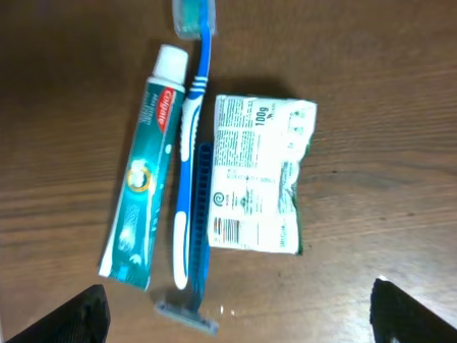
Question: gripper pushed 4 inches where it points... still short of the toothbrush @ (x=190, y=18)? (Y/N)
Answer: Y

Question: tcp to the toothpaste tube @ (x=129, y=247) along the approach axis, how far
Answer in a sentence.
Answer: The remaining forward travel before the fingers are even with the toothpaste tube @ (x=129, y=247) is 0.10 meters.

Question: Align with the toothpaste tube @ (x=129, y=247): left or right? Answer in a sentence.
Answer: With the gripper as reference, the toothpaste tube @ (x=129, y=247) sits to the left.

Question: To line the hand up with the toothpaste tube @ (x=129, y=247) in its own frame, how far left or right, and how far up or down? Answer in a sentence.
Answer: To line the gripper up with the toothpaste tube @ (x=129, y=247) in its own frame, it should move 0.06 meters to the left and 0.05 meters down.

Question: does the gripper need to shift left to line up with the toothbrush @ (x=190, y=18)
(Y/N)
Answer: Y

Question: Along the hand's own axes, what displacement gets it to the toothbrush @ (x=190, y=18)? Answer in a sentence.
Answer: The TCP reaches the toothbrush @ (x=190, y=18) after a tool-frame translation of 0.02 meters to the left, 0.08 meters up and 0.14 meters forward.

